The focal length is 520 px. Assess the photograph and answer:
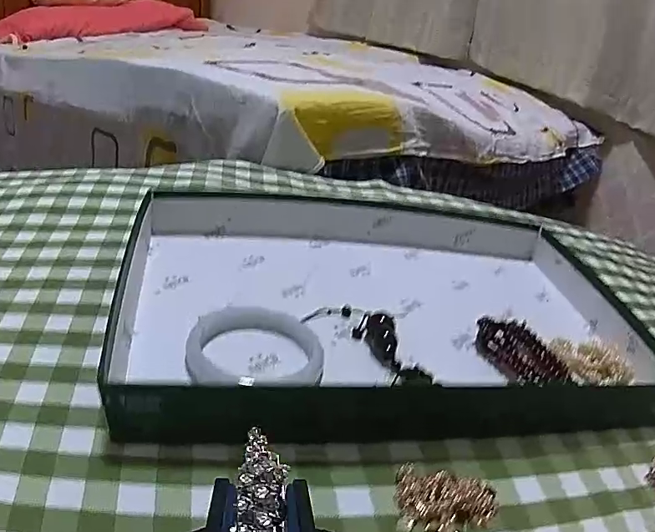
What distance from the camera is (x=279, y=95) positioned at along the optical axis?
23.26 inches

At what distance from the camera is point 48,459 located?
0.577 feet

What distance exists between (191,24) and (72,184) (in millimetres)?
1992

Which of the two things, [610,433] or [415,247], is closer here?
[610,433]

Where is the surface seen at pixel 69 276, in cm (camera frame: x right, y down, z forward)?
(-16.3, 0.1, 30.1)

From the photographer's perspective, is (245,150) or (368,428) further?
(245,150)

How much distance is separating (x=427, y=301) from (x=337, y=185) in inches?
10.76

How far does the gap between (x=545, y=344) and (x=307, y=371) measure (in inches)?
6.11

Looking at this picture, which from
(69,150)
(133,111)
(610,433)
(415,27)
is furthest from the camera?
(415,27)

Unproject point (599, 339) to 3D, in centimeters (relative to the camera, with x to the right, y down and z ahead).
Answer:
(20.5, 4.5, 34.5)

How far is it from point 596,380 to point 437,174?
24.54 inches

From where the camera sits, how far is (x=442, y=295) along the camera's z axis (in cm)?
35.1

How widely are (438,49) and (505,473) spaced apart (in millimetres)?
1877

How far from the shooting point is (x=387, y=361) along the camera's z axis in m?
0.268

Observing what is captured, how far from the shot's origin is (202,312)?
0.285m

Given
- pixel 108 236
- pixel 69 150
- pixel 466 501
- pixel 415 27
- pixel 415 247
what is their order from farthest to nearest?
pixel 415 27 > pixel 69 150 > pixel 415 247 > pixel 108 236 > pixel 466 501

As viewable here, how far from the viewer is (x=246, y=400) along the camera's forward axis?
0.191 m

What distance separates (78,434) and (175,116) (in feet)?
1.907

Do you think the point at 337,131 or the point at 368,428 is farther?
the point at 337,131

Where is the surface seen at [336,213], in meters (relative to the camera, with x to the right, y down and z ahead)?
(0.007, -0.040, 0.389)

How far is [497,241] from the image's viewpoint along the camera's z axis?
427 mm

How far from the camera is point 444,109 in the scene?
3.094 ft

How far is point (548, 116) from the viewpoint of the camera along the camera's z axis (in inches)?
56.66
